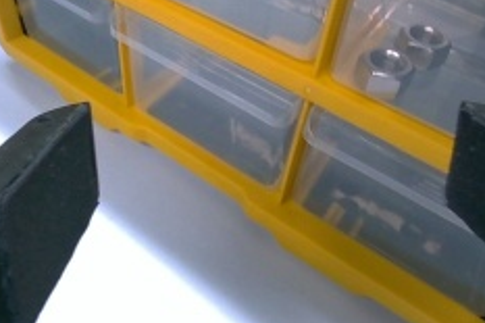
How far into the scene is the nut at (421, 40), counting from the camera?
about 16.2 cm

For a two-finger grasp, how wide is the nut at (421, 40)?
about 1.9 cm

